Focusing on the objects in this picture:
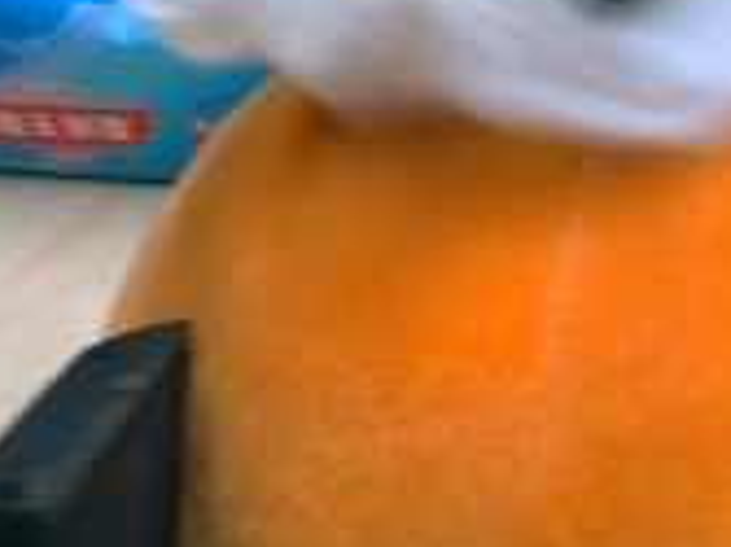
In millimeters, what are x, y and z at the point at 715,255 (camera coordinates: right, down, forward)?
(30, -2, 80)

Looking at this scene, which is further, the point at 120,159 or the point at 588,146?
the point at 120,159

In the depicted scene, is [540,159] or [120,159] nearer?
[540,159]

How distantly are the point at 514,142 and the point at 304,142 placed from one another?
0.067 feet

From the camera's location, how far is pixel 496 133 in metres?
0.086

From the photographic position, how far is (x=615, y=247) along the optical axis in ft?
0.260

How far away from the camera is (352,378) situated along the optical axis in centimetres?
8.0

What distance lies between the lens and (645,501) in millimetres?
73

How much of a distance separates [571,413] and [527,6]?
37 millimetres

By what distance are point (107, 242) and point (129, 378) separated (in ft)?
0.620

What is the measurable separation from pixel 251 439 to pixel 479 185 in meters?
0.030

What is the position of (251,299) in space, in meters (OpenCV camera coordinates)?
(-0.010, 0.002, 0.088)

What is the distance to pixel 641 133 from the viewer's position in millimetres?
82

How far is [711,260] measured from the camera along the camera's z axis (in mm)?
80

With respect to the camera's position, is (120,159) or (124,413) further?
(120,159)

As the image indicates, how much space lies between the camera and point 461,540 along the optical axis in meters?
0.074

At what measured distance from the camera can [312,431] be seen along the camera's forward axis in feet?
0.263

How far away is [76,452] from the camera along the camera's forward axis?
2.76 inches

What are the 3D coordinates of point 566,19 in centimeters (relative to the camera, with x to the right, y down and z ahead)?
(1.9, -2.3, 8.8)

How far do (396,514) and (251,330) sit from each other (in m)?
0.022
